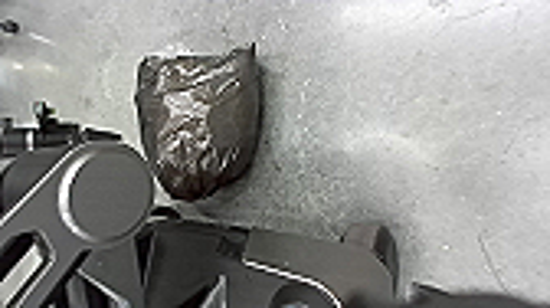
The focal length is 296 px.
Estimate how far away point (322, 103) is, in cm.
62.9
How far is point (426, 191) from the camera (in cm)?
52.3
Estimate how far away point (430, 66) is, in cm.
52.3
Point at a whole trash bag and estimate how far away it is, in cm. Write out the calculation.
Pixel: (197, 123)
Edge pixels: (195, 57), (210, 191)
Span in pixels = sqrt((210 - 195)**2 + (191 - 57)**2) = 135 px
Real span ~ 27.9 cm
Depth = focal length * real span / span in pixels = 296 * 27.9 / 135 = 61.2 cm
